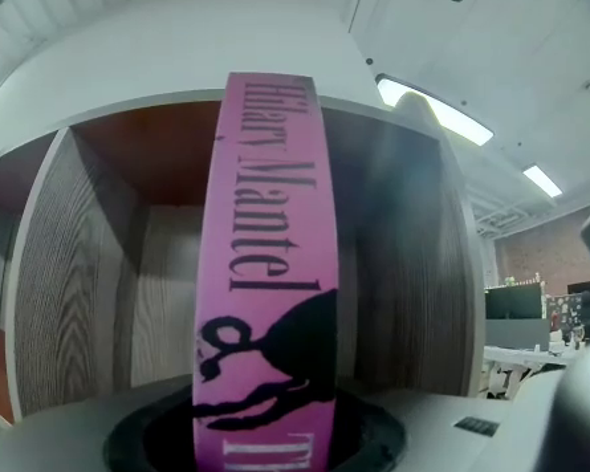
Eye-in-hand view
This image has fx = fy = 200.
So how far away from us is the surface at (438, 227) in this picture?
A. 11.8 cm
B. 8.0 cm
A
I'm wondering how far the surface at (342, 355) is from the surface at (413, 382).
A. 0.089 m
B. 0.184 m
A
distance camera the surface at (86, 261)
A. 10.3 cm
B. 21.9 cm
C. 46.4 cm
A
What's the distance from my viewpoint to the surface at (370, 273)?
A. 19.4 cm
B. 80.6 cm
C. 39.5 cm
A
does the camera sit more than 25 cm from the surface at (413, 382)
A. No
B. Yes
A
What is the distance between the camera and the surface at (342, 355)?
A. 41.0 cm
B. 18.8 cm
B
